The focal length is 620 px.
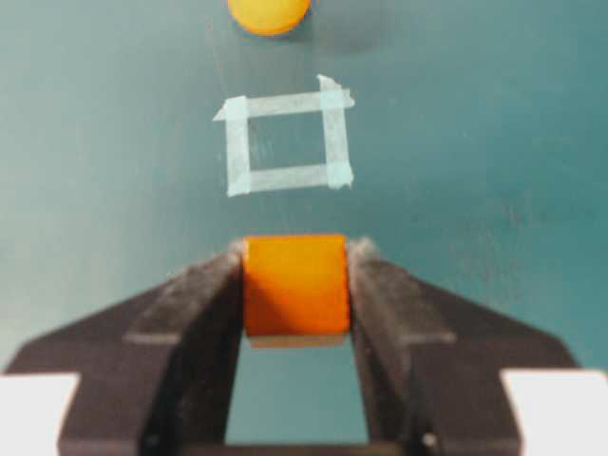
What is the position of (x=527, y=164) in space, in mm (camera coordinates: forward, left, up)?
(312, -115, 36)

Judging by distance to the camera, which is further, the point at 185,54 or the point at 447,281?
the point at 185,54

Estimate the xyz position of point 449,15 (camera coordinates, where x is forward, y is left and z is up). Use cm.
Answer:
(35.0, -8.5, 12.5)

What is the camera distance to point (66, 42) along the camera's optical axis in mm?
358

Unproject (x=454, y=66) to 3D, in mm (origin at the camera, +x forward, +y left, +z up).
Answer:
(337, -84, 93)

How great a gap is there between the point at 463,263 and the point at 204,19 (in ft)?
0.666

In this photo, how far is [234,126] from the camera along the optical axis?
0.331m

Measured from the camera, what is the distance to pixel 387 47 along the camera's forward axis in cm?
34.4

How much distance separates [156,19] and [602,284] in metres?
0.279

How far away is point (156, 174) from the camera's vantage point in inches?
12.71

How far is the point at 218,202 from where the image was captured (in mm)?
315

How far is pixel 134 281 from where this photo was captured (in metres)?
0.301

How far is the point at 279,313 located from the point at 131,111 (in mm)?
223

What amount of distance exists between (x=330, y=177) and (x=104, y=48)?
0.508 ft

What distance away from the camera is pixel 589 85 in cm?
32.8

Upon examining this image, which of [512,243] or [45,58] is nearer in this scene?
[512,243]

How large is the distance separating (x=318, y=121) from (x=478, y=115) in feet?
0.276

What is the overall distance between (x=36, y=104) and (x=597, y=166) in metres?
0.300

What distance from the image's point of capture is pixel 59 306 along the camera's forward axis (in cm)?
29.6

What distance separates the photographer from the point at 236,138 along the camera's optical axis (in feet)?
1.077
